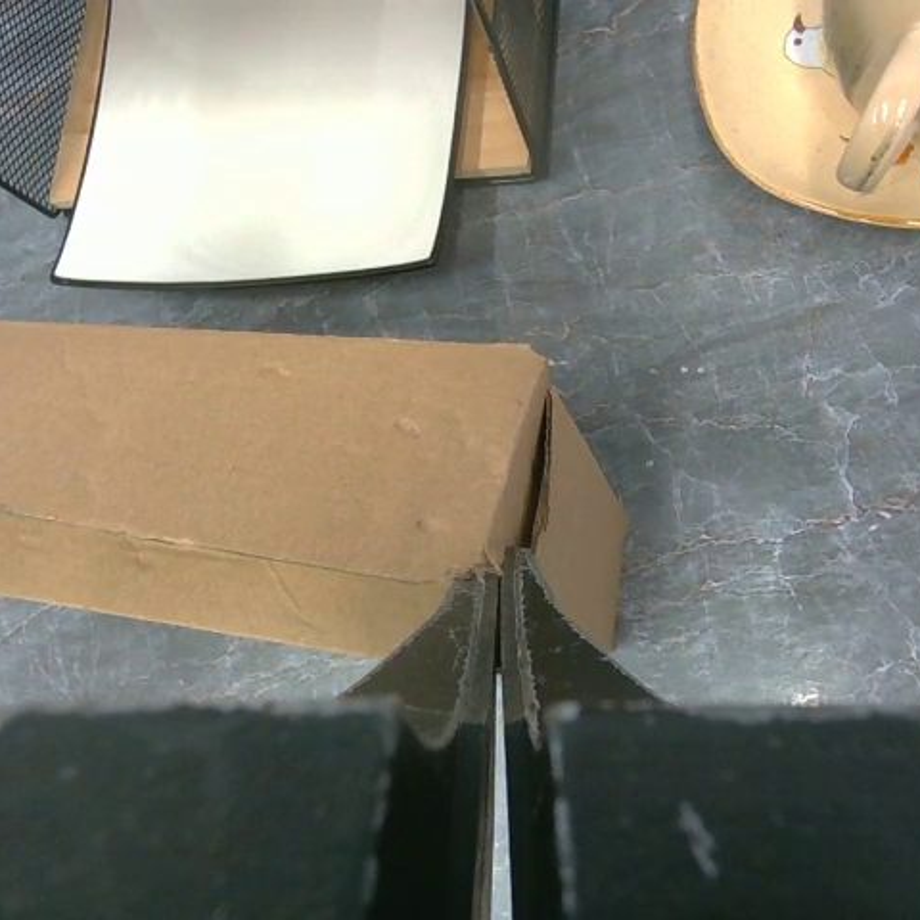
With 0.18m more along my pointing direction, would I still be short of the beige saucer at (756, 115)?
Yes

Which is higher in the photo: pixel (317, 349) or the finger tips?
Pixel (317, 349)

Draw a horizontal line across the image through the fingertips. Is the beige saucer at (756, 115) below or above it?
Above

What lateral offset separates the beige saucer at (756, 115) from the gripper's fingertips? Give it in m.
0.112 right

